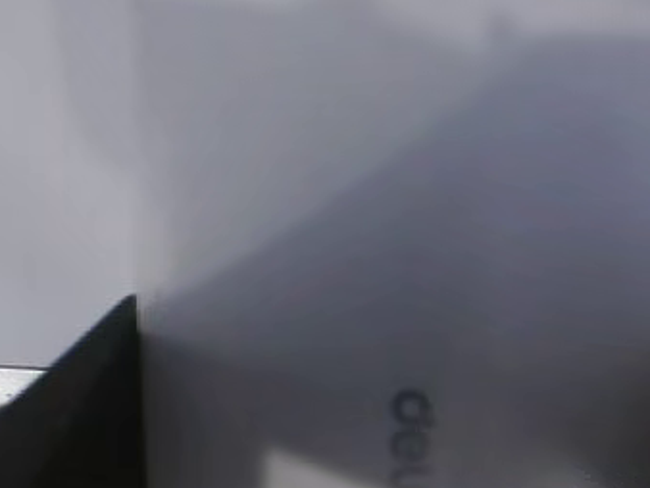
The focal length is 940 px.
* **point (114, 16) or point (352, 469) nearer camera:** Point (352, 469).
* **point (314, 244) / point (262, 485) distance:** 3.0 centimeters.
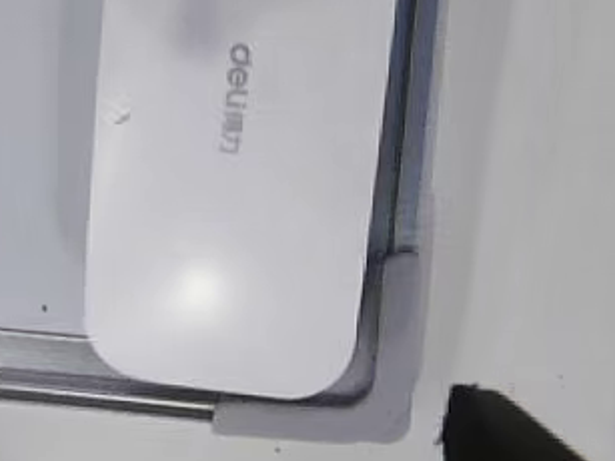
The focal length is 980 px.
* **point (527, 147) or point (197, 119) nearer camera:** Point (197, 119).
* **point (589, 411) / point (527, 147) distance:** 6.9 centimeters.
